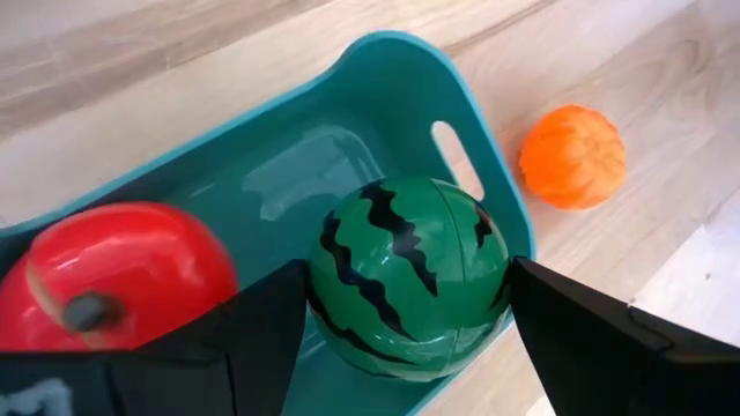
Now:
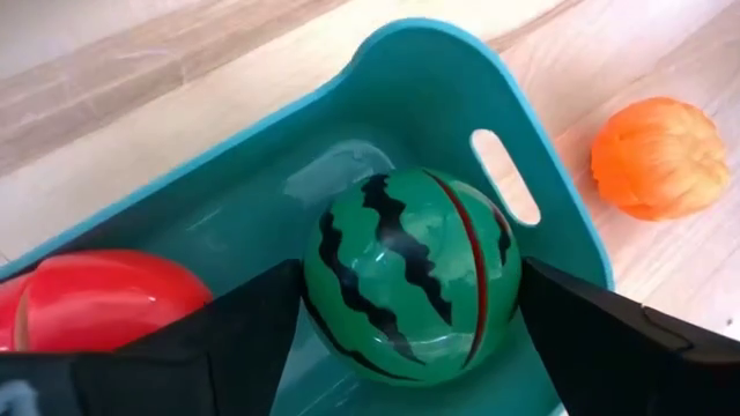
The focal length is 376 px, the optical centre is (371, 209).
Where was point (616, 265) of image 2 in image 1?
[541, 246]
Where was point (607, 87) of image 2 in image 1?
[542, 94]
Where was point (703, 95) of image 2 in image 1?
[621, 106]
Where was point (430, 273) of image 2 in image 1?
moved
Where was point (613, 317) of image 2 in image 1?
on the gripper
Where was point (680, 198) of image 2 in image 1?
[583, 190]
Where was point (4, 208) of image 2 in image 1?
[0, 171]
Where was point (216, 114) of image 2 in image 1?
[198, 98]
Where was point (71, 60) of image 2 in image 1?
[64, 40]
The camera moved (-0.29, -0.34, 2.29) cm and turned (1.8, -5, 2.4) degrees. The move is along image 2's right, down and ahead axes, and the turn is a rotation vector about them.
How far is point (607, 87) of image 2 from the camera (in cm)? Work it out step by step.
Match in image 1: (542, 94)
Lens distortion: small
With the camera's turn undone = (542, 94) rotated by (-1.8, 5, -2.4) degrees = (576, 94)
Parallax in x = 576 − 607 = -31 px
Pixels from centre = 576 − 371 = 205 px
Depth = (focal length × move right − pixels from centre × move ahead) / parallax = (376 × (-0.29) − 205 × 2.29) / (-31) = (-109.04 − 469.45) / (-31) = -578.49 / (-31) = 18.7 cm
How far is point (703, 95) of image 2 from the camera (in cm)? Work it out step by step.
Match in image 1: (621, 106)
Lens distortion: small
With the camera's turn undone = (621, 106) rotated by (-1.8, 5, -2.4) degrees = (664, 101)
Parallax in x = 664 − 703 = -39 px
Pixels from centre = 664 − 371 = 293 px
Depth = (focal length × move right − pixels from centre × move ahead) / parallax = (376 × (-0.29) − 293 × 2.29) / (-39) = (-109.04 − 670.97) / (-39) = -780.01 / (-39) = 20.0 cm
